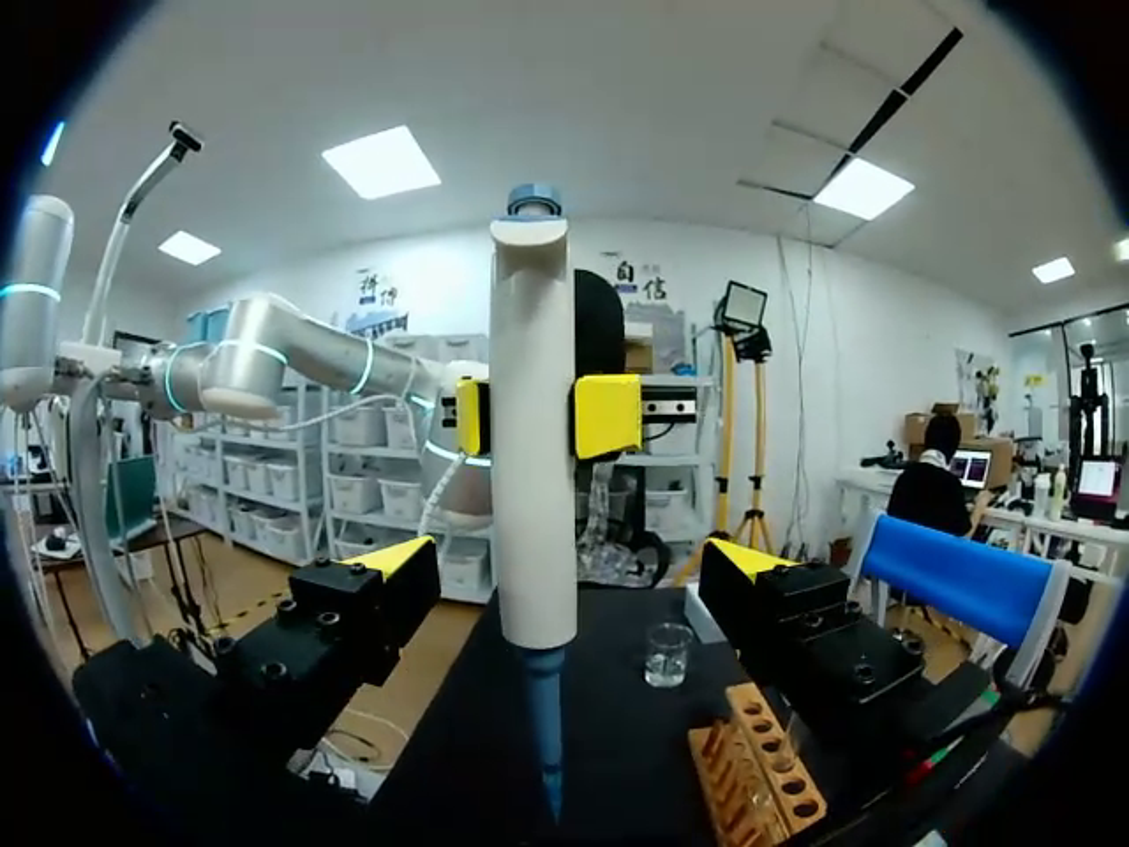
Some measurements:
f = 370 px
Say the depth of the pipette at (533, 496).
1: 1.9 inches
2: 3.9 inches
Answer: 2: 3.9 inches
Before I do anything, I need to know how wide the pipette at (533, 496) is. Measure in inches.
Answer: 0.9 inches
